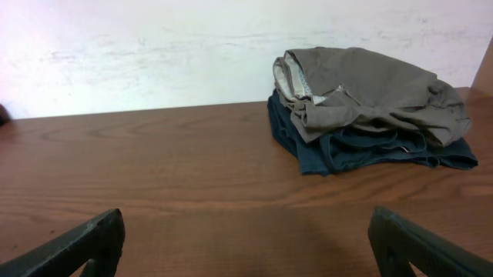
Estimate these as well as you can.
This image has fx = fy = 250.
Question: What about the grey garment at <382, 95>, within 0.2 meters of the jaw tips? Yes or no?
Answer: no

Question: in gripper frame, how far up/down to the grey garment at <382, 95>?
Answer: 0.036 meters down

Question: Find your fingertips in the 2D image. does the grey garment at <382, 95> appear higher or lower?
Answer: higher

